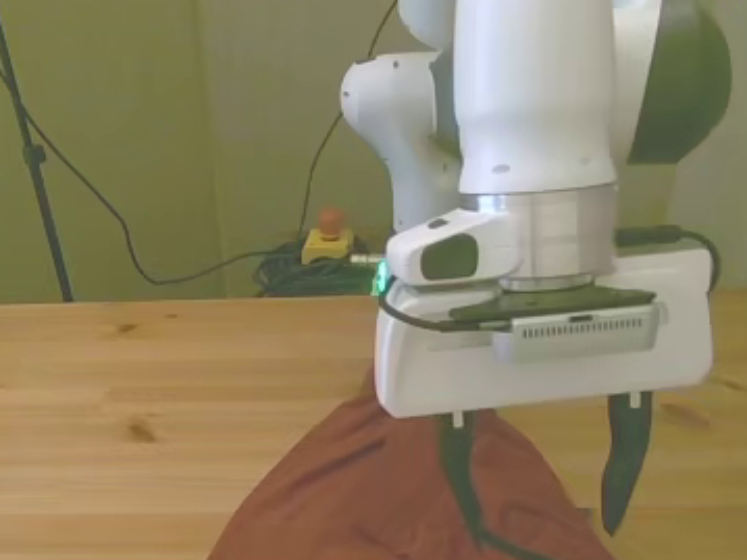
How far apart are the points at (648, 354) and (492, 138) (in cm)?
16.0
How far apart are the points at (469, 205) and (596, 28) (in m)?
0.107
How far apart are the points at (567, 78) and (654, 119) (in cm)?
10.9
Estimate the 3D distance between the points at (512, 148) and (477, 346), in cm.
11.2
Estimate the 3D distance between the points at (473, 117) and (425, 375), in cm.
14.5
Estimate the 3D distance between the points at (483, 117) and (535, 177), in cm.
4.2
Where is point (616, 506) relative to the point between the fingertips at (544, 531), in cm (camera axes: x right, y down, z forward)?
4.1, -1.9, -1.4
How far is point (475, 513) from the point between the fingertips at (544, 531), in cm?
5.3
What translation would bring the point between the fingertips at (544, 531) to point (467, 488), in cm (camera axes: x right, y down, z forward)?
-5.4, -3.2, -2.2
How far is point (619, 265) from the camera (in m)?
0.471
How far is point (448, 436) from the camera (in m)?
0.489
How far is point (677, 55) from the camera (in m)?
0.472
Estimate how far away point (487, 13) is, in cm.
41.1
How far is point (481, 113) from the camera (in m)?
0.426
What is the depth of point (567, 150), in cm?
42.0
